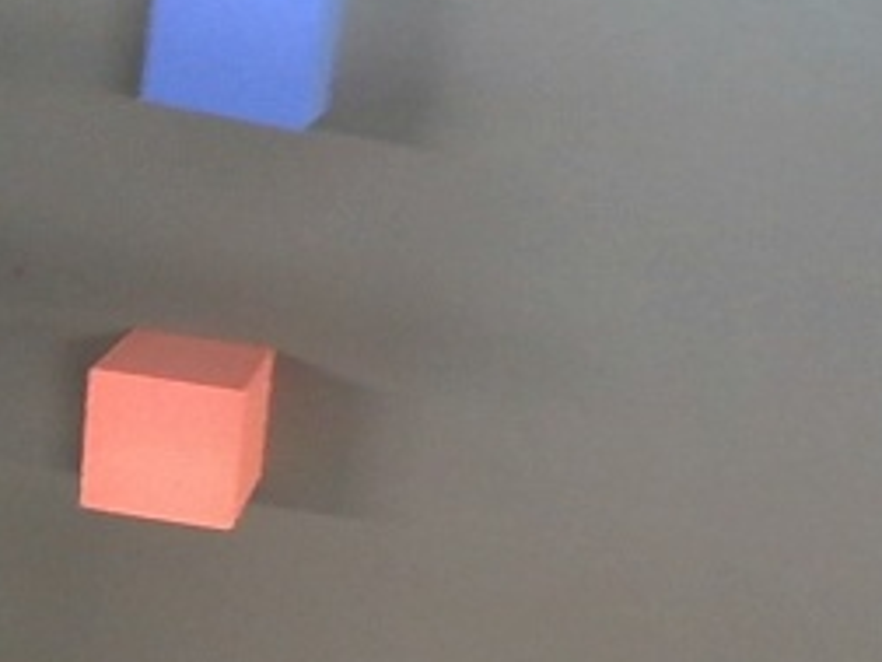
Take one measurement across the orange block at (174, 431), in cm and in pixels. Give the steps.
Real size: about 7.8 cm
Edges: (163, 521), (187, 337)
Apparent size = sqrt((187 - 163)^2 + (521 - 337)^2) = 186 px
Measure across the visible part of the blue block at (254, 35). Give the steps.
Real size: about 6.7 cm
Edges: (150, 17), (333, 49)
Apparent size = sqrt((333 - 150)^2 + (49 - 17)^2) = 186 px
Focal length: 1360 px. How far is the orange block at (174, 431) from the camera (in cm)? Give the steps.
Distance from the camera = focal length * real size / apparent size = 1360 * 7.8 / 186 = 57.0 cm
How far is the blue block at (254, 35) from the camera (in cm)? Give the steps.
Distance from the camera = focal length * real size / apparent size = 1360 * 6.7 / 186 = 49.0 cm
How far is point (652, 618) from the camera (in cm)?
61.9
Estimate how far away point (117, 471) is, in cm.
54.1
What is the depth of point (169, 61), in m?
0.50
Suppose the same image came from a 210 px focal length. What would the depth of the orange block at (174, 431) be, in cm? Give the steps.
Distance from the camera = focal length * real size / apparent size = 210 * 7.8 / 186 = 8.8 cm
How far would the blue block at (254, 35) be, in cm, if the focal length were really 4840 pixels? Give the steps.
Distance from the camera = focal length * real size / apparent size = 4840 * 6.7 / 186 = 174.3 cm
